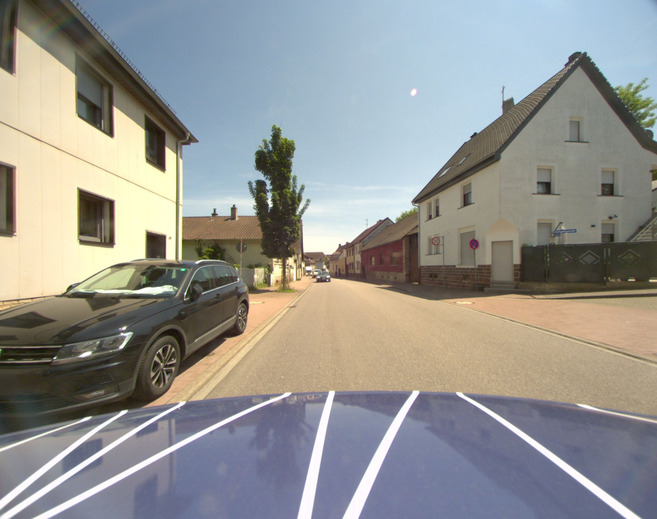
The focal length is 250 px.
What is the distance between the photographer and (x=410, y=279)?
78.9ft

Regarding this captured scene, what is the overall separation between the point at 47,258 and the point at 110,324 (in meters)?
3.68

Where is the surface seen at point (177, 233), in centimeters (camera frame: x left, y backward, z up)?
(551, -924, 96)

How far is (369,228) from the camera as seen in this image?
53.6 m

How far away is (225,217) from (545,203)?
961 inches

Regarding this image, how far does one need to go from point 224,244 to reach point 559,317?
20.5 m

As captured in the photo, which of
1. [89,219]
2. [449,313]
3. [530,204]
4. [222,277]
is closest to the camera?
[222,277]

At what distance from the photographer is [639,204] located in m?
13.3

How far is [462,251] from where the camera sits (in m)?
16.0

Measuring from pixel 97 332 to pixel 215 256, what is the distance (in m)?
18.9

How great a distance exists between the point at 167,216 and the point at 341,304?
7.36 meters

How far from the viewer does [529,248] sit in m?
12.4

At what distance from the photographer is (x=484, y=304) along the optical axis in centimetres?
1055

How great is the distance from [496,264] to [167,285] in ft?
48.6

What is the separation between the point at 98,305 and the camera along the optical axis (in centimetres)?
335

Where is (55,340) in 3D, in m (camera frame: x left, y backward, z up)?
(2.60, -2.39, -0.77)

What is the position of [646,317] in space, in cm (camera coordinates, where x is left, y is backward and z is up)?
(-902, -685, -165)

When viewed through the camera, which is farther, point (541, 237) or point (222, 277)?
point (541, 237)

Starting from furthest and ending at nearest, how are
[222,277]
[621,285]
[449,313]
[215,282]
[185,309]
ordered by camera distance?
[621,285]
[449,313]
[222,277]
[215,282]
[185,309]

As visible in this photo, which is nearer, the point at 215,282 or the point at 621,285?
the point at 215,282

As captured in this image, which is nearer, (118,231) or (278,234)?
(118,231)

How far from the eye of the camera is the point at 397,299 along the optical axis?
12906mm

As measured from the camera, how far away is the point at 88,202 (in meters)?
5.84
